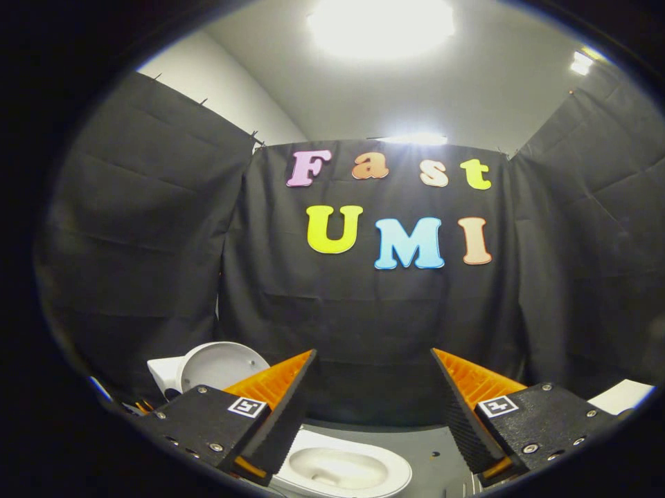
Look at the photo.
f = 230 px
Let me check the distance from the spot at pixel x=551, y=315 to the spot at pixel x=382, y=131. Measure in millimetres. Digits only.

3043

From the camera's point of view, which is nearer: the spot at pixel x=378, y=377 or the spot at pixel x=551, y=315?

spot at pixel x=551, y=315

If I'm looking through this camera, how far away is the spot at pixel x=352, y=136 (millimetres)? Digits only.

2898

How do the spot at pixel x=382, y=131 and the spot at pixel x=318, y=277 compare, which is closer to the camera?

spot at pixel x=318, y=277

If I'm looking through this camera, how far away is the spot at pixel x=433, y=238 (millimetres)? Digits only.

1023

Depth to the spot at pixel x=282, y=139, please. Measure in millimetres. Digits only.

2479

